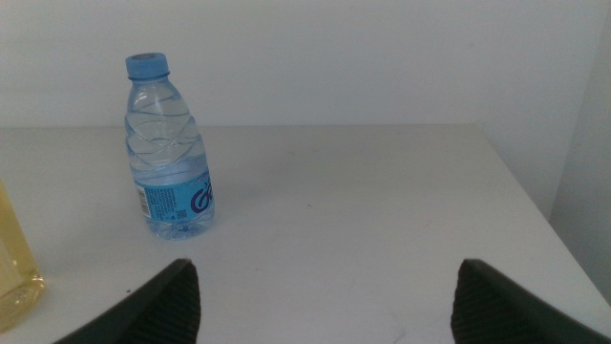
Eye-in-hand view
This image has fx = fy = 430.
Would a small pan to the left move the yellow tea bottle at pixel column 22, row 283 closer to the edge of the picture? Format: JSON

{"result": "no"}

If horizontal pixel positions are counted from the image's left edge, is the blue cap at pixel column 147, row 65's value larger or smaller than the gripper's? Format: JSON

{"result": "smaller"}

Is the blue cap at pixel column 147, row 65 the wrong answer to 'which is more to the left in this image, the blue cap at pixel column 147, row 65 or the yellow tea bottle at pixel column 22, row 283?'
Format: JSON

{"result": "yes"}

